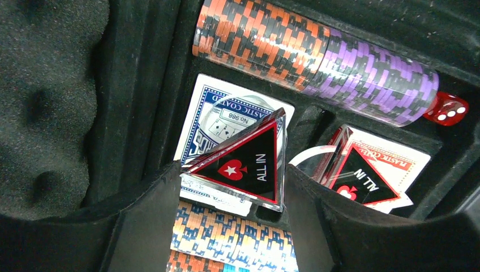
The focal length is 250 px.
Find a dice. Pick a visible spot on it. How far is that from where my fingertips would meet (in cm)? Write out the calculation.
Where the fingertips would meet: pixel (231, 167), depth ≈ 14.9 cm
Dice: pixel (445, 113), depth ≈ 15.6 cm
Forward = object depth − fingertip depth = 15.6 − 14.9 = 0.7 cm
Right of the fingertips ≈ 13.8 cm
Down from the fingertips ≈ -3.4 cm
Straight-line distance = √(forward² + right² + down²) = √(0.7² + 13.8² + (-3.4)²) = 14.2 cm
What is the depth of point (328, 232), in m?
0.07
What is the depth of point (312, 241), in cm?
9.1
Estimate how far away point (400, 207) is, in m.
0.18
